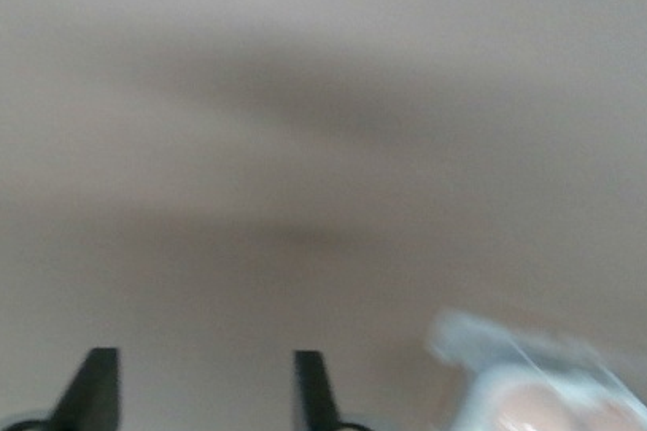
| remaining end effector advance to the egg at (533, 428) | 152 millimeters |
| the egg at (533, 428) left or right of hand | Right |
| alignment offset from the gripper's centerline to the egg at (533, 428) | Right 164 millimeters, down 99 millimeters |
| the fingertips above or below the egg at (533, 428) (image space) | Above |
